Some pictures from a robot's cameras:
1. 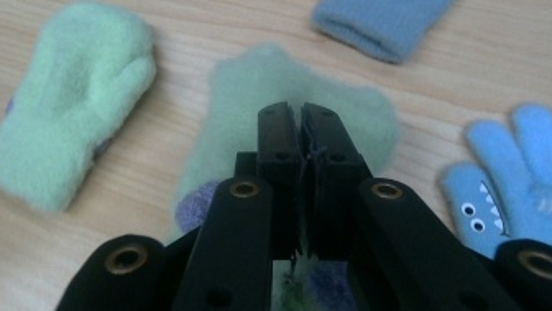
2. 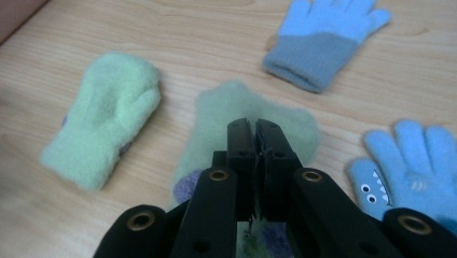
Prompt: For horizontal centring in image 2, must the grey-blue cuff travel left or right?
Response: left

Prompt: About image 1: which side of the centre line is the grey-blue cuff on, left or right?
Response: right

